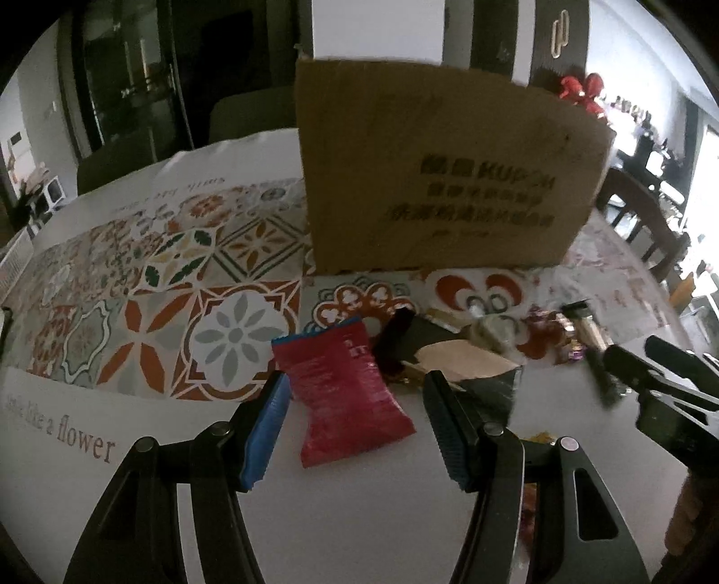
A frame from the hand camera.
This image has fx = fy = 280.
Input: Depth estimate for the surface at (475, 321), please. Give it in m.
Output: about 0.171 m
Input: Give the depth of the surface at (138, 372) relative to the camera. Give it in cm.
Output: about 15.0 cm
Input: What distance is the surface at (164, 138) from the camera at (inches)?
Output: about 42.0 in
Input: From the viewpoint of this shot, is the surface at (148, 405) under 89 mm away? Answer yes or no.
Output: no
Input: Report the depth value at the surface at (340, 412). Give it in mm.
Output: about 121 mm
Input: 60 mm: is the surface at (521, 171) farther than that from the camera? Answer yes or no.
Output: yes
